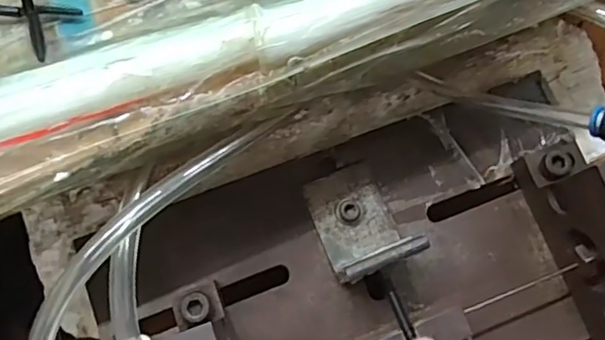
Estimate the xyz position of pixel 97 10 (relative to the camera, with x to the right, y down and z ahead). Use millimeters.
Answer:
(-81, -64, 237)

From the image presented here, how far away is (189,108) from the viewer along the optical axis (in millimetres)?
205

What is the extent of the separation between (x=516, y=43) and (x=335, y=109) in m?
0.111

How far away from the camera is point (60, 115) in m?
0.198

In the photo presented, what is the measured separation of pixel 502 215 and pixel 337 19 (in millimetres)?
139

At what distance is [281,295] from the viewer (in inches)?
10.88

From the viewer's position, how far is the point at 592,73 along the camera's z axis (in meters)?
0.328

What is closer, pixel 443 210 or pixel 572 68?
pixel 443 210

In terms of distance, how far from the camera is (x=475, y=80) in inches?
12.64

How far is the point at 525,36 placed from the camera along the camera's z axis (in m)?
0.327

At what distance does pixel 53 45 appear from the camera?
0.750ft

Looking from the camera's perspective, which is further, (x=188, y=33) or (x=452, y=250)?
(x=452, y=250)

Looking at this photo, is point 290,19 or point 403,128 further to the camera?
point 403,128

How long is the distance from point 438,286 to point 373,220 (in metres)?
0.044

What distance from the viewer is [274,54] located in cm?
20.8

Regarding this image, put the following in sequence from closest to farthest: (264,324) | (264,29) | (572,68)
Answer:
(264,29) < (264,324) < (572,68)

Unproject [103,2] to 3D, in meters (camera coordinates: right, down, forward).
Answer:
(-0.080, -0.068, 0.240)

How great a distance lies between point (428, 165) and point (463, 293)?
0.063 metres

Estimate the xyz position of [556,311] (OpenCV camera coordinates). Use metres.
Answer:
(0.122, 0.067, 0.281)

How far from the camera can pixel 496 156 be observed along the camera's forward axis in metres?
0.295

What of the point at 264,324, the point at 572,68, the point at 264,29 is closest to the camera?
the point at 264,29

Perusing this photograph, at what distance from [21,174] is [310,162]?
134 millimetres

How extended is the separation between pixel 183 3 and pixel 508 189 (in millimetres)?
178
